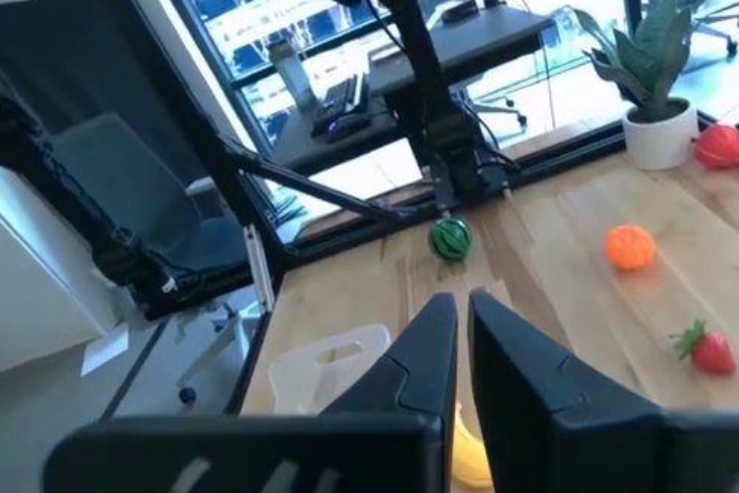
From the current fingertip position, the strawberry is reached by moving 23.9 cm right, 18.7 cm down and 26.9 cm forward.
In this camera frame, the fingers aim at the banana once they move down.
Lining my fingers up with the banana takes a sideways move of 3.4 cm right.
